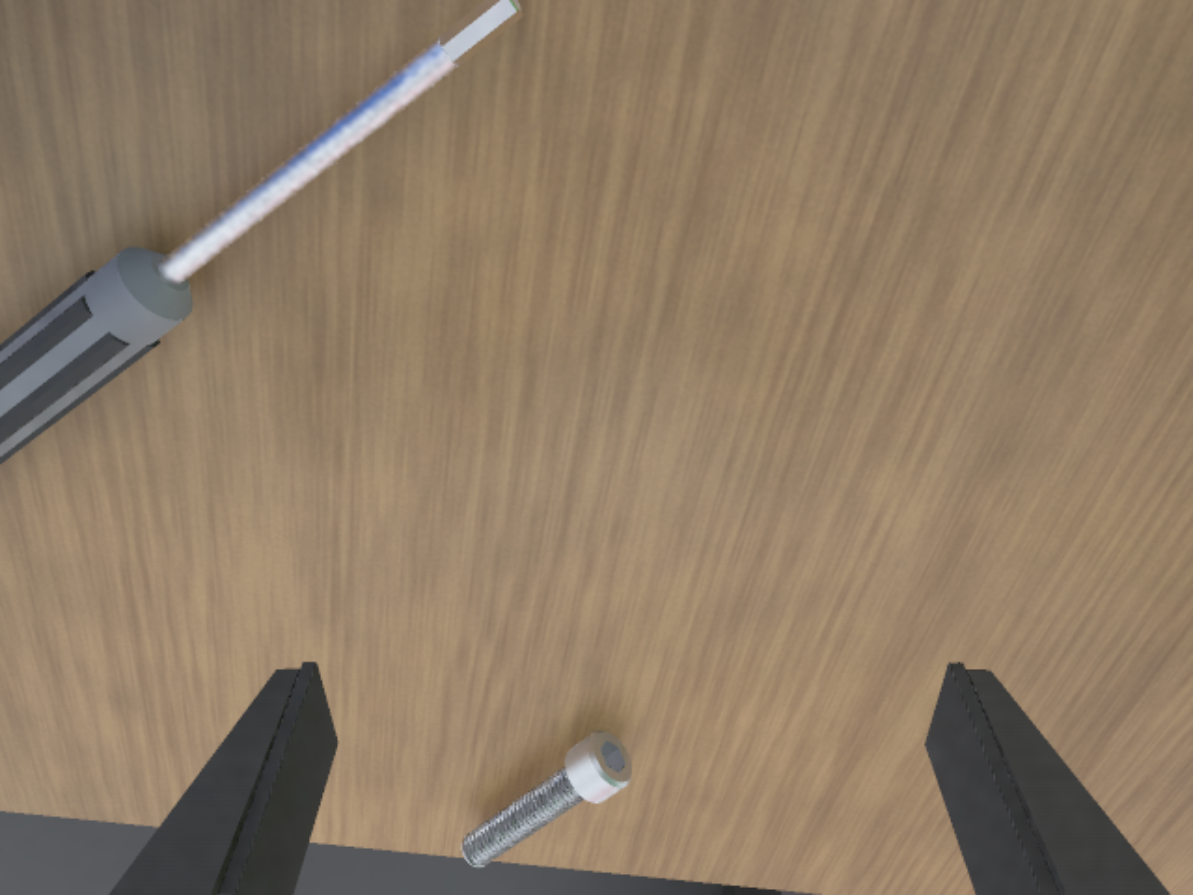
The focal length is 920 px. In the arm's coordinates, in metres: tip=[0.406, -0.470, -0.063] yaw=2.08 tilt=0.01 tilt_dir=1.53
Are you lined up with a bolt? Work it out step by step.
Bolt: at (580, 780)
Going straight down, the gripper lands at: (625, 541)
Offset right in the picture ≈ -0.009 m
Offset up in the picture ≈ -0.053 m
Picture right, in the arm's axes = (cos(yaw), sin(yaw)) = (cos(2.08), sin(2.08)) = (-0.487, 0.873)
Picture up, in the arm's axes = (-sin(yaw), cos(yaw)) = (-0.873, -0.487)
Move = offset right × picture right + offset up × picture up = -0.009 × (-0.487, 0.873) + (-0.053) × (-0.873, -0.487) = (0.051, 0.018) m
Goal = tip + move = (0.406, -0.470) + (0.051, 0.018) = (0.457, -0.452) m
Distance to move = √(0.051² + 0.018²) = 0.054 m
Lined up (within 0.02 m)? 0.054 ≥ 0.02, so no
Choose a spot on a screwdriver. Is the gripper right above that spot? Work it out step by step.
Screwdriver: at (159, 284)
Going straight down, the gripper lands at: (625, 541)
Offset right in the picture ≈ -0.065 m
Offset up in the picture ≈ 0.054 m
Picture right, in the arm's axes = (cos(yaw), sin(yaw)) = (cos(2.08), sin(2.08)) = (-0.487, 0.873)
Picture up, in the arm's axes = (-sin(yaw), cos(yaw)) = (-0.873, -0.487)
Move = offset right × picture right + offset up × picture up = -0.065 × (-0.487, 0.873) + 0.054 × (-0.873, -0.487) = (-0.015, -0.083) m
Goal = tip + move = (0.406, -0.470) + (-0.015, -0.083) = (0.391, -0.553) m
Distance to move = √((-0.015)² + (-0.083)²) = 0.084 m
Lined up (within 0.02 m)? 0.084 ≥ 0.02, so no
